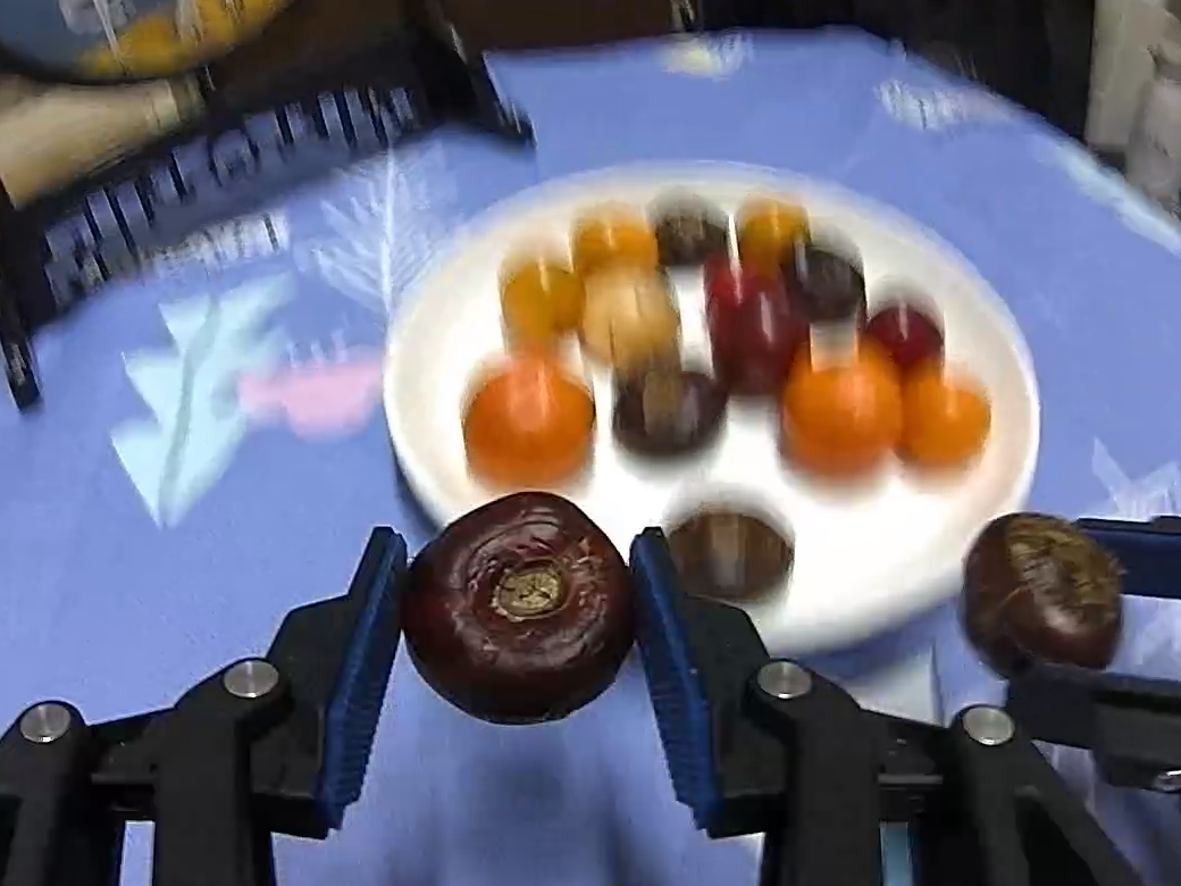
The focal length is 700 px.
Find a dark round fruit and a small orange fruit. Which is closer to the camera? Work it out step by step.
Dark round fruit: at (514, 610), depth ≈ 10.9 cm
Small orange fruit: at (944, 404), depth ≈ 20.8 cm
Compare the depths: 10.9 < 20.8
Closer: dark round fruit
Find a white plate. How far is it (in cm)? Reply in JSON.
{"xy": [880, 553], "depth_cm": 20.4}
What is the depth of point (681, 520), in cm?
20.0
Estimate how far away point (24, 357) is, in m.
0.338
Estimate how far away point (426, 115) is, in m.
0.514
